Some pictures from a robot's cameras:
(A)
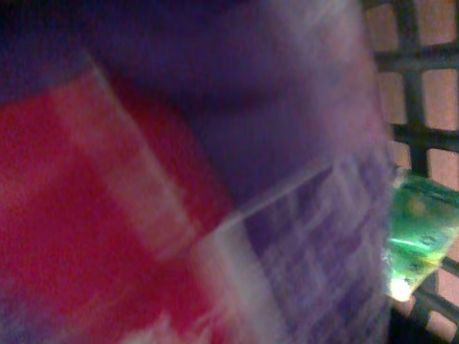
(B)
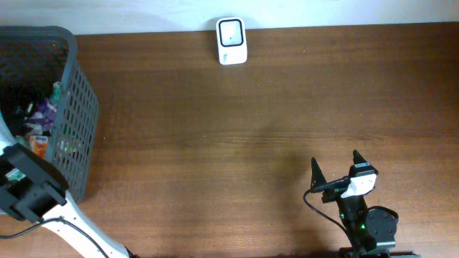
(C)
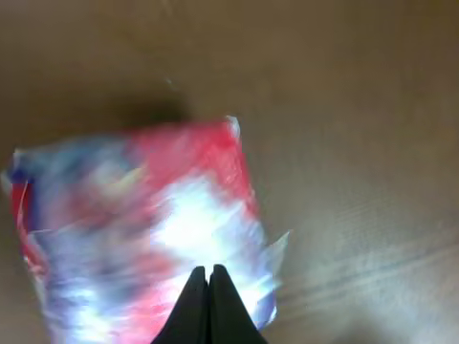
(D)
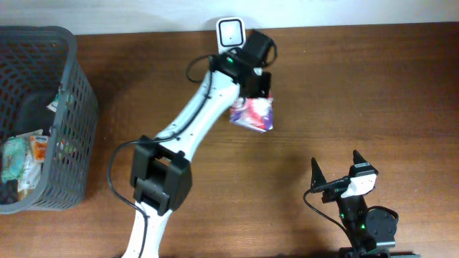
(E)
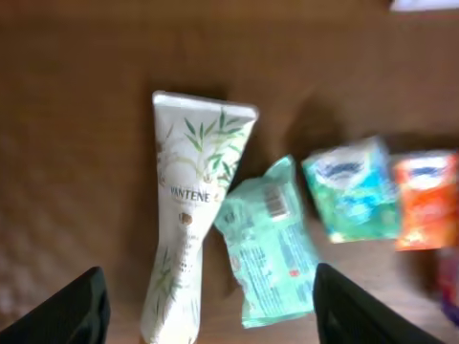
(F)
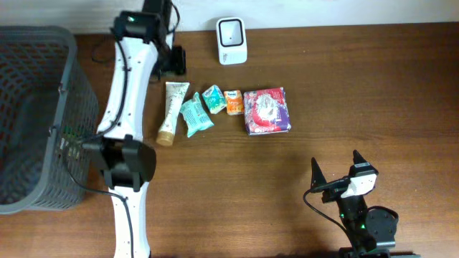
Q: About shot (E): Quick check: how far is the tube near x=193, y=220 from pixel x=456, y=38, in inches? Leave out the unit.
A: 9.6
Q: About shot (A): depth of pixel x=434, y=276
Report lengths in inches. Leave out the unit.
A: 6.8
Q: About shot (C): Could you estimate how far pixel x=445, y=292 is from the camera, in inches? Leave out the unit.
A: 11.2
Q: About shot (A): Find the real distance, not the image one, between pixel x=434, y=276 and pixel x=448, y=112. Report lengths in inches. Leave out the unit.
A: 3.8
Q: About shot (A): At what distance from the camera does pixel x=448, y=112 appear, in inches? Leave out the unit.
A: 5.0
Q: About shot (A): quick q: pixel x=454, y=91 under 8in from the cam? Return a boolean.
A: True
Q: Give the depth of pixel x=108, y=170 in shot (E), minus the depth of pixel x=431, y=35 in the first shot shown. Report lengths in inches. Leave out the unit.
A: 5.1
